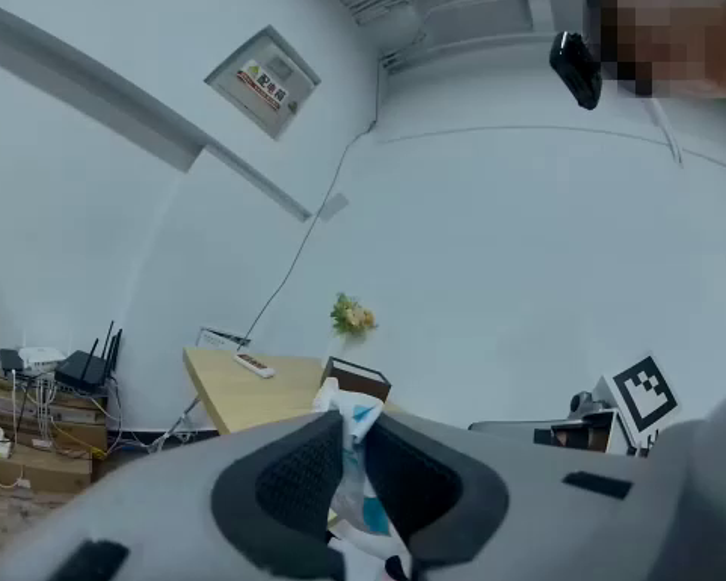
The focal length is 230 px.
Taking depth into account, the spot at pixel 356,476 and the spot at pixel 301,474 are 4.5 cm apart.
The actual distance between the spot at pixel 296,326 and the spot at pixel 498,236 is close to 103.8 cm.
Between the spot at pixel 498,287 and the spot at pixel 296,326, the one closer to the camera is the spot at pixel 498,287.
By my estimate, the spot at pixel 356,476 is 9.8 cm from the camera.
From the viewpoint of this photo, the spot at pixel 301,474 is 6.8 cm away.
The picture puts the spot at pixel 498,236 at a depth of 80.1 cm.
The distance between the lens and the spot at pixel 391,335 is 89.1 cm.
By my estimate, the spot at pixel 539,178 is 77.5 cm from the camera.
